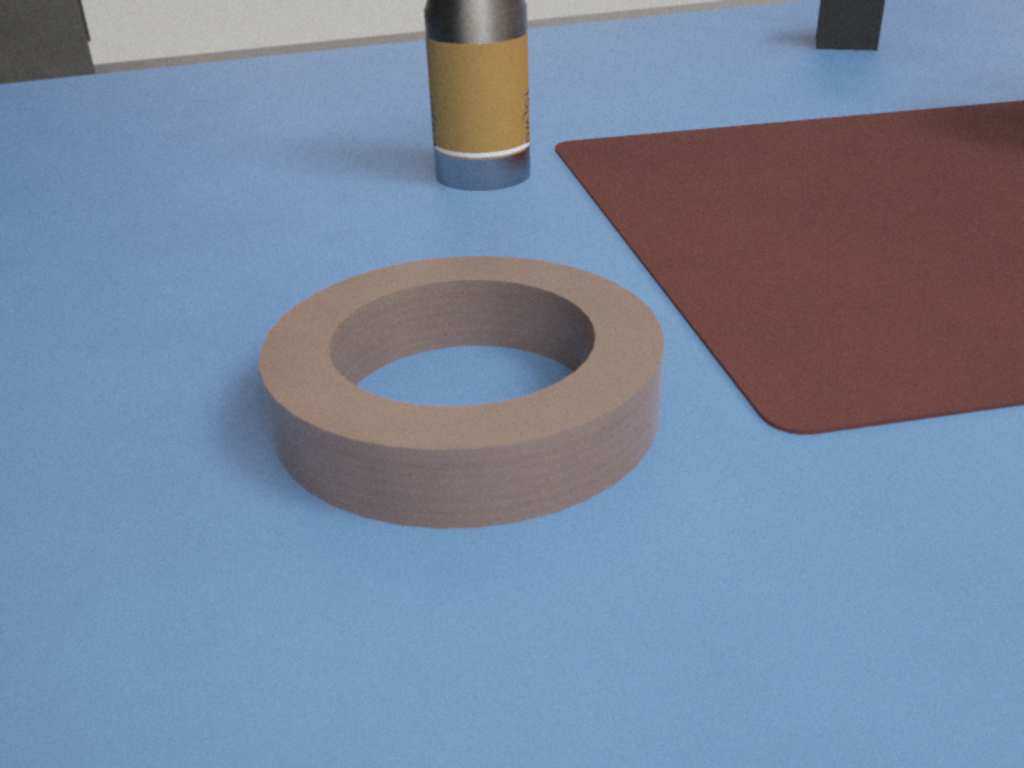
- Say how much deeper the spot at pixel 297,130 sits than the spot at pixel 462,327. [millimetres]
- 226mm more distance.
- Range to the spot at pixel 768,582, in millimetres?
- 225mm, roughly.
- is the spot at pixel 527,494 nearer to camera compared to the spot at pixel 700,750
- no
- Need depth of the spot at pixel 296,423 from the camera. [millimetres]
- It's about 248mm away.
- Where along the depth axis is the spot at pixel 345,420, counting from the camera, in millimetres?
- Depth: 245mm.
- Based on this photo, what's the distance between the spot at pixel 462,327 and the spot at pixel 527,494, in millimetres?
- roughly 94mm
